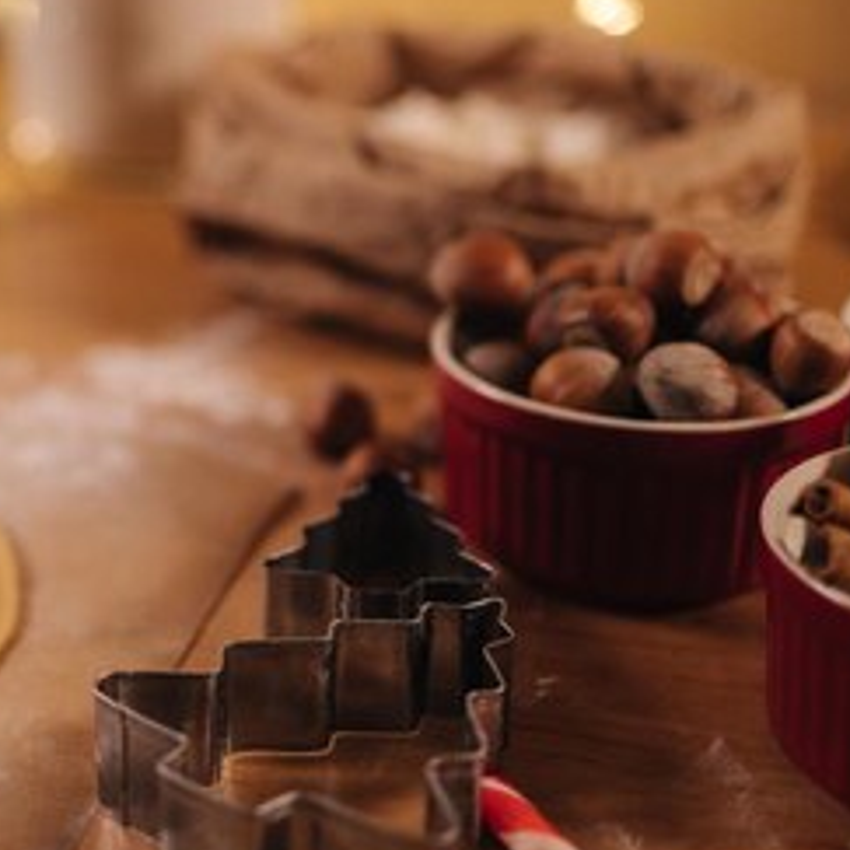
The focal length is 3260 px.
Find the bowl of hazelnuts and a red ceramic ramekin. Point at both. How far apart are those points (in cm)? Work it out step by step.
Bowl of hazelnuts: pixel (627, 411), depth ≈ 66.8 cm
Red ceramic ramekin: pixel (617, 487), depth ≈ 66.6 cm
Gap in the image plane ≈ 1.6 cm
Depth gap = 66.8 − 66.6 = 0.2 cm
Total distance = √(gap in the image plane² + depth gap²) = √(1.6² + 0.2²) = 1.6 cm
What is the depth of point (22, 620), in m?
0.687
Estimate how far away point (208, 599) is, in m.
0.695
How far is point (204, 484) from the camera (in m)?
0.741
